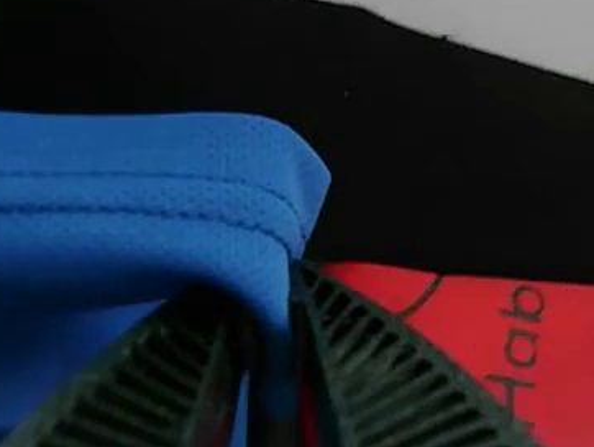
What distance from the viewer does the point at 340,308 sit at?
0.386 ft

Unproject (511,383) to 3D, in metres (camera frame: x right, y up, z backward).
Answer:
(0.071, -0.053, -0.248)

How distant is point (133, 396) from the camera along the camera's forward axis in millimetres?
96

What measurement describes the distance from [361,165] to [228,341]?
0.684 ft

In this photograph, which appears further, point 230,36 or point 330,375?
point 230,36

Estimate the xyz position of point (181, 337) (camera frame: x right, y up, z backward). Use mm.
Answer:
(-17, -16, -111)

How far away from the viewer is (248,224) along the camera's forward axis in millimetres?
124

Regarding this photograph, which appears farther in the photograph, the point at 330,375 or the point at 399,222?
the point at 399,222

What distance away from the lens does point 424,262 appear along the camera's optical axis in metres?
0.30

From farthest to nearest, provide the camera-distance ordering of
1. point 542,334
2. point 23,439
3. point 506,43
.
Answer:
point 506,43
point 542,334
point 23,439

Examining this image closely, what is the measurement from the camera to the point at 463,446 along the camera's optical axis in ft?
0.29

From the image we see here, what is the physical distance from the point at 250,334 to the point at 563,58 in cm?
29.5

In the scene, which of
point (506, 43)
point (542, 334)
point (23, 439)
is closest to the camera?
point (23, 439)

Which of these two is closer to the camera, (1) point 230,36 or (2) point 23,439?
(2) point 23,439

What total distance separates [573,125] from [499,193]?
65 mm

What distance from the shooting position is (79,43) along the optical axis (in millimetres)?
304

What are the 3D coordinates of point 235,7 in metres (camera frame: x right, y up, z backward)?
(-0.028, 0.098, -0.332)

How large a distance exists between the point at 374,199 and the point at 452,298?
66 millimetres

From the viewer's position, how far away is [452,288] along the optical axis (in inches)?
10.18

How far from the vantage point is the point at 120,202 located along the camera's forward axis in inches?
4.84

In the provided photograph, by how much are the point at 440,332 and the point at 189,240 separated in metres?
0.15

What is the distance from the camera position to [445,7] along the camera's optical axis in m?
0.34

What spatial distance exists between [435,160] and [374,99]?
0.128 ft
